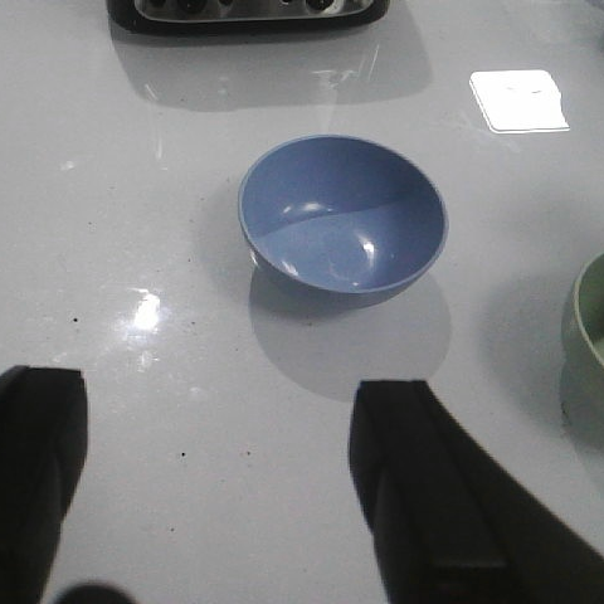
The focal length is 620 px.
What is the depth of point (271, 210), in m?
0.442
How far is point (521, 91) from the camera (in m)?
0.553
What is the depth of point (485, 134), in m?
0.521
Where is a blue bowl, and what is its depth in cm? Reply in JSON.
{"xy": [341, 217], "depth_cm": 45.6}
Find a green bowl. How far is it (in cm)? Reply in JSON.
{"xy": [598, 307], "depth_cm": 38.9}
